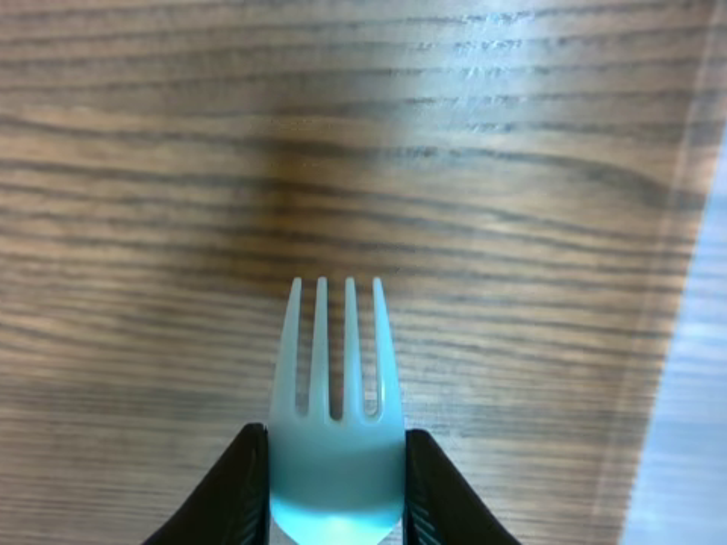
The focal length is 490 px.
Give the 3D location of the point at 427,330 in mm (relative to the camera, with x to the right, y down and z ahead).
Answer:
(17, 15, 130)

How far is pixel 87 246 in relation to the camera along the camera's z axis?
12.1cm

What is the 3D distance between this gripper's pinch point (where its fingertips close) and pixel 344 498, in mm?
10

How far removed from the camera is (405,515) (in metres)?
0.090

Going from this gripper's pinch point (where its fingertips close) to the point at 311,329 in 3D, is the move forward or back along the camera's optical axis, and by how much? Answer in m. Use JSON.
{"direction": "forward", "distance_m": 0.032}

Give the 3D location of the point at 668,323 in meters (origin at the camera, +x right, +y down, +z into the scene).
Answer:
(0.079, 0.013, 0.131)

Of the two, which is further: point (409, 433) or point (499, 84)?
point (499, 84)

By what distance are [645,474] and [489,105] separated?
0.370 ft

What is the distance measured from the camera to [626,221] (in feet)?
0.405

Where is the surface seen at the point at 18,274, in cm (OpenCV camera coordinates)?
(-8.9, 0.1, 12.3)

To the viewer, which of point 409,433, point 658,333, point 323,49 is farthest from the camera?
point 658,333

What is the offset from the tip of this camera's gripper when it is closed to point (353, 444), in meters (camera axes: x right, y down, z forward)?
(0.003, 0.000, 0.001)

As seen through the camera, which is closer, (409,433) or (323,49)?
(409,433)

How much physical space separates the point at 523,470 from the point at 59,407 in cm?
13.2

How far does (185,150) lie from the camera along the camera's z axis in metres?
0.116

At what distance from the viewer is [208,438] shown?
0.447 feet

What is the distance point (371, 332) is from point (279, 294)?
2.6 centimetres

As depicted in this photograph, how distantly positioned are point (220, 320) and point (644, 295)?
4.32 inches

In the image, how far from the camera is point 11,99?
0.367ft

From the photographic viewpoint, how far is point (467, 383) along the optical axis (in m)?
0.134

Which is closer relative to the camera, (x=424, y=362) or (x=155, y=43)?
(x=155, y=43)

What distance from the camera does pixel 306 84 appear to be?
0.113 meters

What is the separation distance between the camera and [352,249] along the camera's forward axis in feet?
0.405

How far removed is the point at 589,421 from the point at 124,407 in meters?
0.129

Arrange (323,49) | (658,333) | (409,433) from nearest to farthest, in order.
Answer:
(409,433), (323,49), (658,333)

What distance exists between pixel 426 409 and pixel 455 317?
0.028 meters

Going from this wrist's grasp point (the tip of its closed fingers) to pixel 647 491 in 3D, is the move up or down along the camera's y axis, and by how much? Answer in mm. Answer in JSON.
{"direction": "down", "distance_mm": 29}
